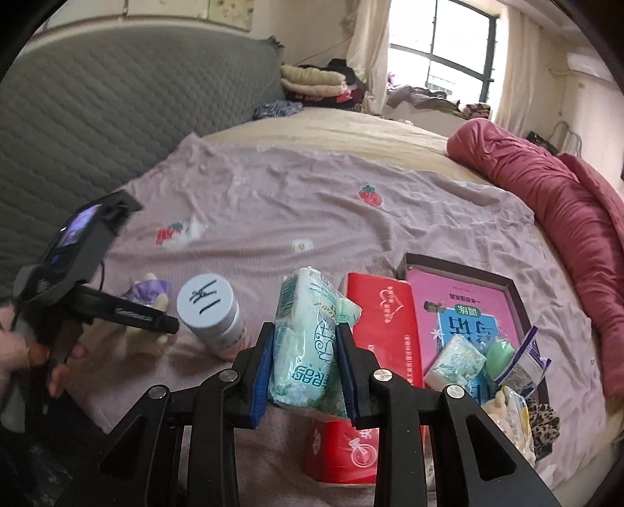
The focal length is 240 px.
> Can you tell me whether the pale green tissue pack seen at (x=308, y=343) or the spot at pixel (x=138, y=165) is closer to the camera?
The pale green tissue pack seen at (x=308, y=343).
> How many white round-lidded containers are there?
One
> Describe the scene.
A black gripper is at a pale green tissue pack above a bed covered with a mauve sheet. Around it are a white-lidded container, a red box and a tray of small items, while a hand holds a black device on the left. A pink-red quilt, folded clothes and a bright window are farther back.
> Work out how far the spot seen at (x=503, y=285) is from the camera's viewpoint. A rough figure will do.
32 cm.
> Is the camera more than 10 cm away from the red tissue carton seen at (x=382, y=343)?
Yes.
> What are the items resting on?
A bed with a mauve sheet
